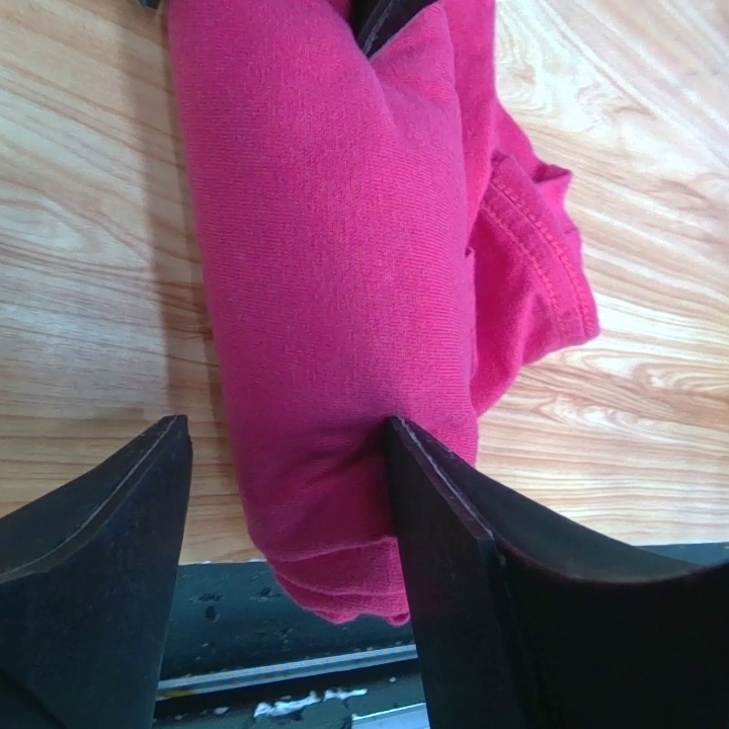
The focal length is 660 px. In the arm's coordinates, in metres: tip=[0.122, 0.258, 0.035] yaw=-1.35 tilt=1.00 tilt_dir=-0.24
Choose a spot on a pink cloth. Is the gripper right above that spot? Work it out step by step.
Pink cloth: pixel (390, 244)
Where the gripper would land: (291, 437)
Error right in the picture: about 0.014 m
Error up in the picture: about 0.043 m
Picture right, in the arm's axes = (cos(yaw), sin(yaw)) = (cos(-1.35), sin(-1.35)) = (0.219, -0.976)
Picture up, in the arm's axes = (-sin(yaw), cos(yaw)) = (0.976, 0.219)
Move = error right * picture right + error up * picture up = 0.014 * (0.219, -0.976) + 0.043 * (0.976, 0.219) = (0.045, -0.004) m
Target = tip + move = (0.122, 0.258) + (0.045, -0.004) = (0.167, 0.254) m
Distance to move = sqrt(0.045^2 + (-0.004)^2) = 0.045 m
Lined up (within 0.02 m)? 0.045 >= 0.02, so no
